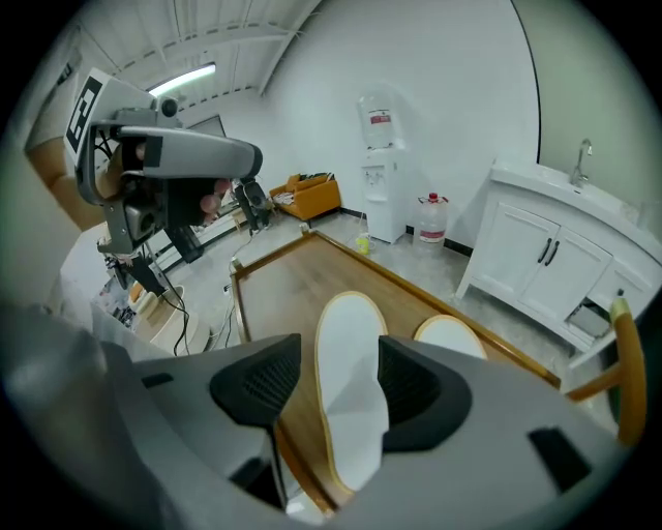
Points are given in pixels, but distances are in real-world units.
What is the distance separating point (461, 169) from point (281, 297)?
134.9 centimetres

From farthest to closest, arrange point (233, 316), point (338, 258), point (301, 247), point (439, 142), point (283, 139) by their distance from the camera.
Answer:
1. point (283, 139)
2. point (233, 316)
3. point (439, 142)
4. point (301, 247)
5. point (338, 258)

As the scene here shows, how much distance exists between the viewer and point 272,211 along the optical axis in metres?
3.27

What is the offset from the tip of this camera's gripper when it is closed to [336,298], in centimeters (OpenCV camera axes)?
(0.8, 1.6, 17.9)

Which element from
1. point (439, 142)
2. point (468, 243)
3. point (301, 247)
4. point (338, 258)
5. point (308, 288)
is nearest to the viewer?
point (308, 288)

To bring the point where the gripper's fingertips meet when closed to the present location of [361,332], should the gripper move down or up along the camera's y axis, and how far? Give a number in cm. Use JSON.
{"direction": "down", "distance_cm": 5.3}

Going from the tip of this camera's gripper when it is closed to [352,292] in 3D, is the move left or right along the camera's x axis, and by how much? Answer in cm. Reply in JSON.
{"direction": "right", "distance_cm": 3.8}

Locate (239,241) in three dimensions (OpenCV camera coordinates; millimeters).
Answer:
(-1763, -372, 2553)

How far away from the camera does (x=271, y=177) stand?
325.5 cm

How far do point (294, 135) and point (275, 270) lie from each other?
3.03m

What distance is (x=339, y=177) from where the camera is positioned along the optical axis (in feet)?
6.61

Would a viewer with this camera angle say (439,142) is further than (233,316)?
No

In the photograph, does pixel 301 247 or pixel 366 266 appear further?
pixel 301 247

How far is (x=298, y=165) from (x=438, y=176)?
2.65 metres

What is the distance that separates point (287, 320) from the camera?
0.873 ft

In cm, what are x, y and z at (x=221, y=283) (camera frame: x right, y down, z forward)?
(-138.3, 25.6, 162.4)

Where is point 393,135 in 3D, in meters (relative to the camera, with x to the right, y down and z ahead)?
(0.481, -1.061, 1.037)

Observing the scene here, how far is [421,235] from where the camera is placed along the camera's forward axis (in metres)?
1.17

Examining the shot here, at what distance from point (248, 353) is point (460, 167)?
4.577 ft

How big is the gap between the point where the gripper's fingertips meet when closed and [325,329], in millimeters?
143

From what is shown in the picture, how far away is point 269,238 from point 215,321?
1468 millimetres

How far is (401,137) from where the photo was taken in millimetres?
1035

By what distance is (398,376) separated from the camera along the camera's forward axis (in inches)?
2.60

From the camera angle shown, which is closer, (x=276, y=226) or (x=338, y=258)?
(x=338, y=258)

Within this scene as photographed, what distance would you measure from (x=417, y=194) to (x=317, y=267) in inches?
52.27

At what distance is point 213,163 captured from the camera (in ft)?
0.22

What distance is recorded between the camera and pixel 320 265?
1.225ft
